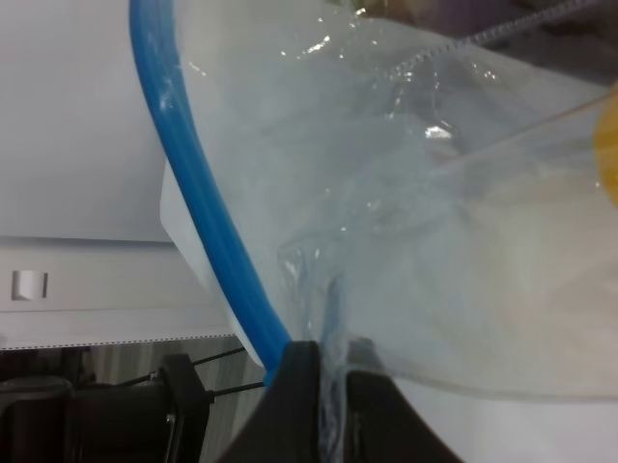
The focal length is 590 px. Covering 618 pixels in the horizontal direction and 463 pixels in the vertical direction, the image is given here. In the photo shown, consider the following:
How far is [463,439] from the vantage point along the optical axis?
0.29 meters

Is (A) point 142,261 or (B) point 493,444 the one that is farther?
(A) point 142,261

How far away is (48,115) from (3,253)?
23.17 inches

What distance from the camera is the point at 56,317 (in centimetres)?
135.9

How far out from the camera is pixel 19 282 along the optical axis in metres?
1.30

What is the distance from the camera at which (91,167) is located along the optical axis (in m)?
0.86

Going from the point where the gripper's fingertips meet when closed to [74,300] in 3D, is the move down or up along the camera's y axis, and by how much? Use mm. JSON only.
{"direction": "down", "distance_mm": 124}

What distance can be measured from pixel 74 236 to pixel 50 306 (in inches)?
19.11

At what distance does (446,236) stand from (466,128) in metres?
0.06

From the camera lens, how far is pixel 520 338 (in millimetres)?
286

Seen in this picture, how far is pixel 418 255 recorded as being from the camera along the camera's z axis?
324mm

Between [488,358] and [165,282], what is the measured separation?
1.13m

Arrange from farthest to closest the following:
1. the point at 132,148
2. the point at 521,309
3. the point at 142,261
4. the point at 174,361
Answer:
the point at 142,261 → the point at 132,148 → the point at 174,361 → the point at 521,309

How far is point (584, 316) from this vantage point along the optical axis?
267mm

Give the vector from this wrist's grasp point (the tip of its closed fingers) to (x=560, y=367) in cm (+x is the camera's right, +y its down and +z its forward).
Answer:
(11.2, 3.2, 15.2)

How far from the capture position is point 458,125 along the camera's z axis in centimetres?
32.6

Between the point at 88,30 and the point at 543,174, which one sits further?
the point at 88,30

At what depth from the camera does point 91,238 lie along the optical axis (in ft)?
3.10

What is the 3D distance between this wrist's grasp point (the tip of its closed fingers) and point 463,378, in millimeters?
200

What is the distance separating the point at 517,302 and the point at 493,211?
0.05m

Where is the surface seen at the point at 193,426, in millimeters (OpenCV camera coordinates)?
(-114, 188, 574)

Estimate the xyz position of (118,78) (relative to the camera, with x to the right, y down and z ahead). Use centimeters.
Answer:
(-25.5, -20.4, 78.5)

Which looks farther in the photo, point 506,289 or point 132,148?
point 132,148

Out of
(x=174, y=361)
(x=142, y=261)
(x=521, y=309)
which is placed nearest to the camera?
(x=521, y=309)

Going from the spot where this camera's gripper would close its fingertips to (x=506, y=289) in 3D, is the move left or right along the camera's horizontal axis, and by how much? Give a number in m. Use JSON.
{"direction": "right", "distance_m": 0.094}

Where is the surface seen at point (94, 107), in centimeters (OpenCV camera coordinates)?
(-29.3, -16.9, 80.2)

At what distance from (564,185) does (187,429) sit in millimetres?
433
